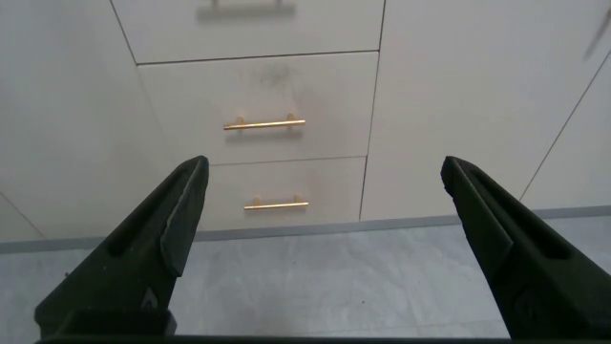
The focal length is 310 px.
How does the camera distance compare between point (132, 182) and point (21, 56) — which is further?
point (132, 182)

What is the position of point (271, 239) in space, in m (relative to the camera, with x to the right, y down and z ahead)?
(-0.092, 0.193, 0.883)

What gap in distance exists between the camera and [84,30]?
1.591 ft

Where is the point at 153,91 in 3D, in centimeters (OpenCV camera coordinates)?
(-27.4, -14.5, 56.5)

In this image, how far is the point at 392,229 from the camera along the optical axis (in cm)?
89.9

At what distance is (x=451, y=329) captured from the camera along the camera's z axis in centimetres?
73.8

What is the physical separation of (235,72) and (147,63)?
0.15 meters

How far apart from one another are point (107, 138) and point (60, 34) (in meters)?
0.20

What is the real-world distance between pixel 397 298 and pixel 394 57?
1.860 feet

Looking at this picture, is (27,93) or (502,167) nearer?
(27,93)

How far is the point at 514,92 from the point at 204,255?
32.55 inches

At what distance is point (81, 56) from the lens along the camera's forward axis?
51.4 cm

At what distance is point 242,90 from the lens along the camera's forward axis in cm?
58.1

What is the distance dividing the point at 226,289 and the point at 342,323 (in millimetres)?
300

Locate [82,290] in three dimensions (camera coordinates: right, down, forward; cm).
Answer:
(-4.8, 2.6, 6.6)

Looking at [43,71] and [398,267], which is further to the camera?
[398,267]

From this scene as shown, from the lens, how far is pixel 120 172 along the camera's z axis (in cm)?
69.5

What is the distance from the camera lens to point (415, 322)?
2.430ft

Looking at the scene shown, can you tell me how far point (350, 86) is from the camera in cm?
59.4

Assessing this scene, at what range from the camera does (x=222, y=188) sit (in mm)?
754

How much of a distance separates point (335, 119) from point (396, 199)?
31.9 cm
